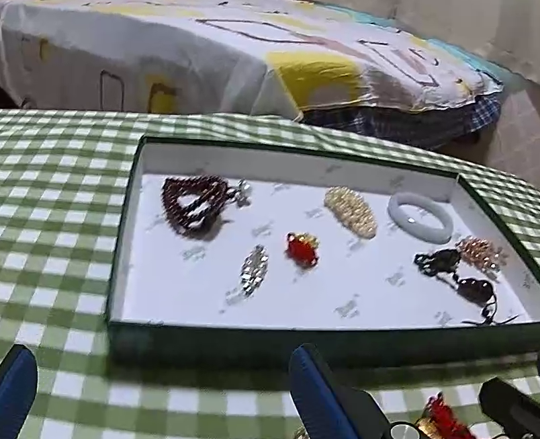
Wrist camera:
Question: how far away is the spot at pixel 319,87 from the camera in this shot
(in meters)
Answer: The camera is 0.63 m from the spot at pixel 319,87.

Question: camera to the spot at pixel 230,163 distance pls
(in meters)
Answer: Estimated at 0.36 m.

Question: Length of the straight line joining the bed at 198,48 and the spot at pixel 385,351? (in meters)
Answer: They're about 0.56 m apart.

